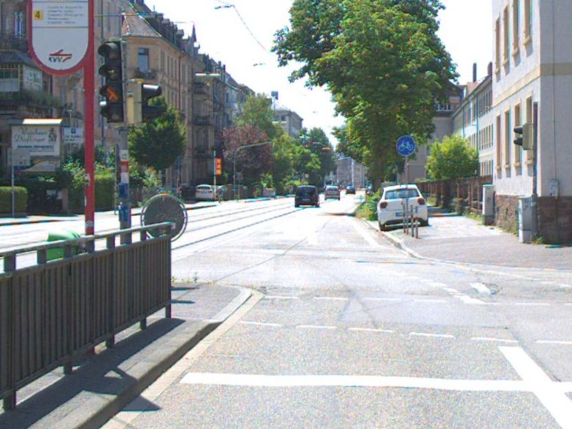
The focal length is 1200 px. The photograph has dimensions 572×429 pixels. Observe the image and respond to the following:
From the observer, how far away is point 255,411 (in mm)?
8381

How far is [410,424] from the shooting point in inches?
310

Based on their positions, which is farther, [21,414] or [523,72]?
[523,72]

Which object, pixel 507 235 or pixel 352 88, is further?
pixel 352 88

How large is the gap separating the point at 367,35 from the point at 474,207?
12021 millimetres

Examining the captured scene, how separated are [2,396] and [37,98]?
209ft

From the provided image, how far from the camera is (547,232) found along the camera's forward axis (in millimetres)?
28404

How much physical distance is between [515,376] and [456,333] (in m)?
2.94

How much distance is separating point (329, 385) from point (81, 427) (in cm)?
264

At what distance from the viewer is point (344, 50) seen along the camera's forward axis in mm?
57820

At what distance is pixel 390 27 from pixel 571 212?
30.6 meters

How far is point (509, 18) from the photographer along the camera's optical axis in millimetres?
34798

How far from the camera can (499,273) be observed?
21.9 m

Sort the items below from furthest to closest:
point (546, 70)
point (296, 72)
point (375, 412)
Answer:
point (296, 72), point (546, 70), point (375, 412)

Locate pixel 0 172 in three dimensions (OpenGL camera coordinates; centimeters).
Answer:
(-1542, 221, -6640)

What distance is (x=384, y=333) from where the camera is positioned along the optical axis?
42.7ft

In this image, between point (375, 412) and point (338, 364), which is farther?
point (338, 364)

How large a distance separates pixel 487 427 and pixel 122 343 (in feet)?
13.5

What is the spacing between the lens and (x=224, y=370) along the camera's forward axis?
1027 cm

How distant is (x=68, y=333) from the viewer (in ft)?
29.5

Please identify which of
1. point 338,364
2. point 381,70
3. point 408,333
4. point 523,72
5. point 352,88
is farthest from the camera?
point 381,70

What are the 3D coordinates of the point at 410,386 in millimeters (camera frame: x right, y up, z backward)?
(980, -1290, -9393)

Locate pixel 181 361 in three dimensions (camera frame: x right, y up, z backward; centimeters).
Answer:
(-92, -124, -1074)
